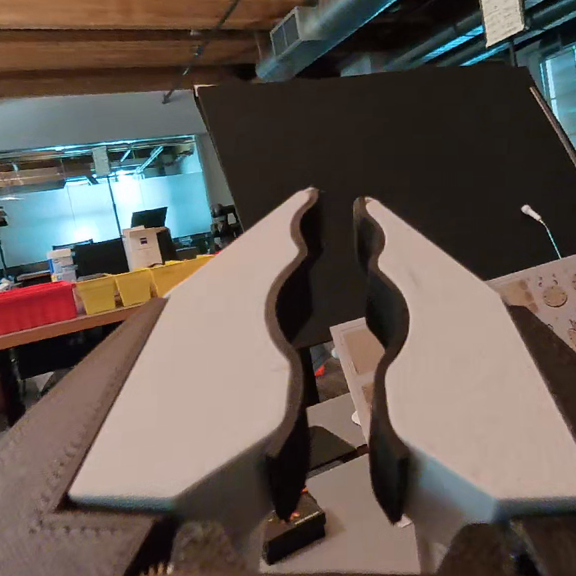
1. What's the 3D distance the surface at (246, 498) to the surface at (453, 317), in centimetres?
4.4
2. Need depth of the surface at (351, 458) from the camera. Use centimetres.
57.4
3. Has the surface at (565, 250) got more than 100 cm of space between it and the camera?
no
4. Camera-to-surface at (386, 117) range, in centimetres?
58.5
